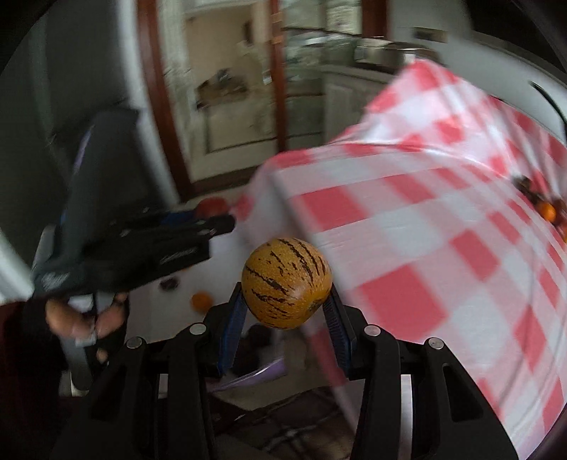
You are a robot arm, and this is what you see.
<question>Can I get the width of the small yellow striped melon at [286, 277] in cm?</question>
<answer>Approximately 4.5 centimetres.</answer>
<question>depth from camera for the small orange mandarin at [201, 300]
[cm]</question>
<answer>I'd say 35.4 centimetres.</answer>
<question>which is deeper the small yellow striped melon at [286, 277] or the small red tomato at [211, 206]</question>
<answer>That's the small red tomato.</answer>
